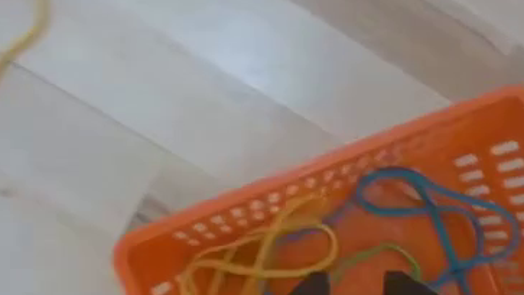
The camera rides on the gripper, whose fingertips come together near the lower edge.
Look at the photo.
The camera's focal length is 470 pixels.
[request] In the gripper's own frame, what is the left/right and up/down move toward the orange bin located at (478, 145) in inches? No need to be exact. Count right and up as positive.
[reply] 2, 0
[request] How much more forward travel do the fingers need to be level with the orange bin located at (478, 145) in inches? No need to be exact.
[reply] 4
